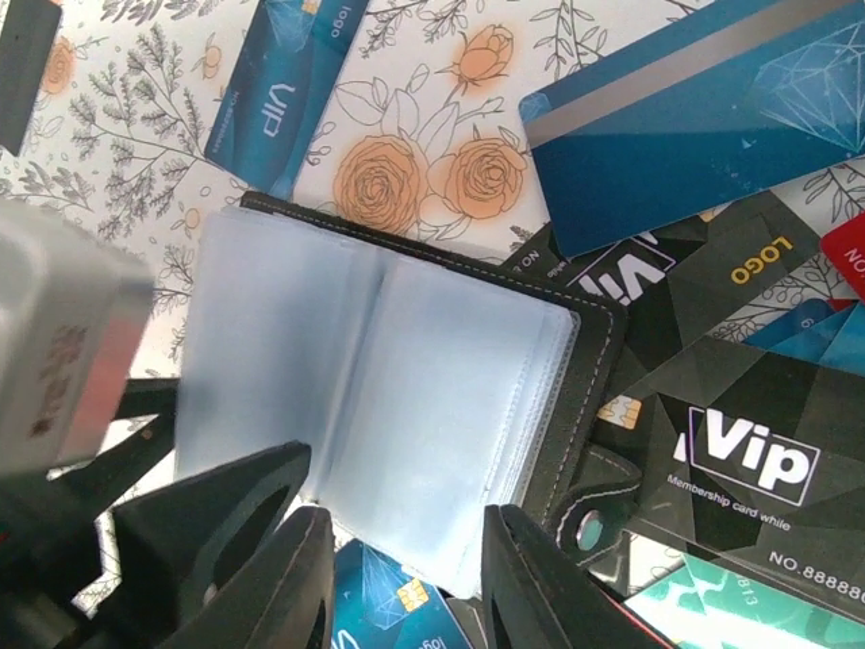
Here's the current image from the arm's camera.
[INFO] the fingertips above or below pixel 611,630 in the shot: above
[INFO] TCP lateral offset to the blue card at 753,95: right by 8.7 centimetres
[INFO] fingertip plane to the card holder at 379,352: 10.1 centimetres
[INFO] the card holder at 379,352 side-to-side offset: left by 1.3 centimetres
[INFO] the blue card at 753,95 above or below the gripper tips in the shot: above
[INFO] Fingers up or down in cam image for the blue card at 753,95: up
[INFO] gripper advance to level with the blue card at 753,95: 9.3 centimetres
